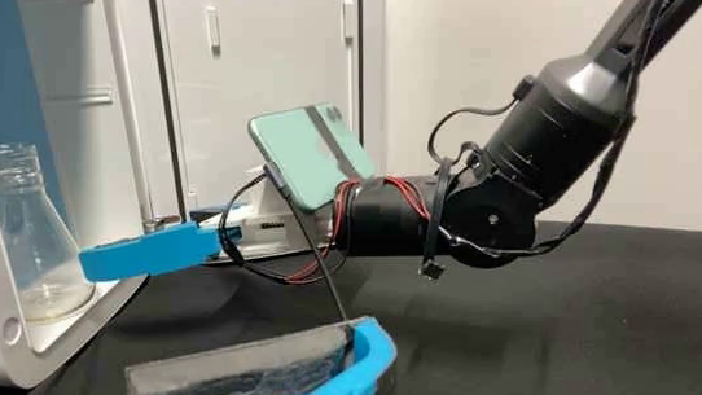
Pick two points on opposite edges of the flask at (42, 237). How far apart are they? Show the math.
Actual span ≈ 14.7 cm
Endpoints: (19, 143), (62, 315)
Span in pixels = √((62 - 19)² + (315 - 143)²) = 177 px
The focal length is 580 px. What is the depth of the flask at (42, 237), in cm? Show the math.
Depth = focal length × actual span / span in pixels = 580 × 14.7 / 177 = 48.2 cm
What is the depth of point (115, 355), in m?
0.484
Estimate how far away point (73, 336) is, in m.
0.489
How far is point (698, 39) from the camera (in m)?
0.622
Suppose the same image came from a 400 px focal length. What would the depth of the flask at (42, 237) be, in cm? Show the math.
Depth = focal length × actual span / span in pixels = 400 × 14.7 / 177 = 33.2 cm
